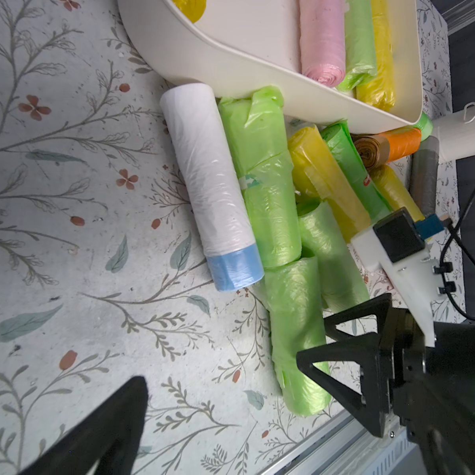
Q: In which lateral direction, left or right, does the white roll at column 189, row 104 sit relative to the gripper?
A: left
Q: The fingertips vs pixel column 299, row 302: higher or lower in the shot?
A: lower
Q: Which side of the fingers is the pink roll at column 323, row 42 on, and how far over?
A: right by 5.1 centimeters
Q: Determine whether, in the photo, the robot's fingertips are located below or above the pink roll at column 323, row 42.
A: below
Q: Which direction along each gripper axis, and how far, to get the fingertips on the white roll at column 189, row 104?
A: left by 6.2 centimeters, then up by 8.1 centimeters, then forward by 14.5 centimeters
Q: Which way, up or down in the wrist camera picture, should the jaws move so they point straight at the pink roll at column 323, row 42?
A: up
